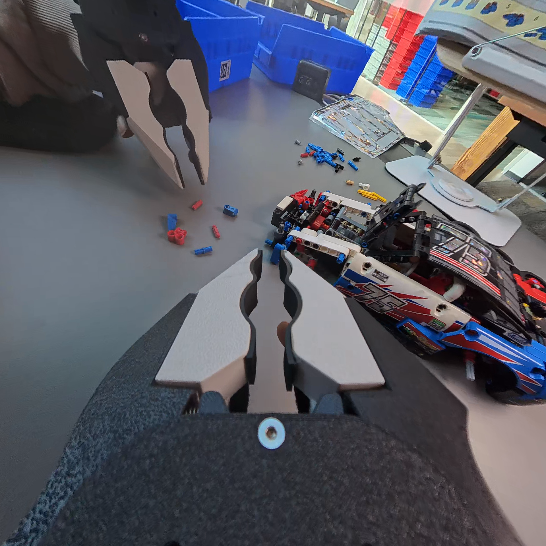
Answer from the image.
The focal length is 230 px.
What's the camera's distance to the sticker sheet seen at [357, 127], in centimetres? Around 47.7 cm.
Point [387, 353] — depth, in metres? Around 0.072 m.
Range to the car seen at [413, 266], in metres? Around 0.182 m.
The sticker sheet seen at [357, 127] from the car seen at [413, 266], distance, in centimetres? Around 42.5 cm.
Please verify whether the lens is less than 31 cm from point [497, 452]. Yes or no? Yes.
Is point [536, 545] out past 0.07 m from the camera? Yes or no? Yes.
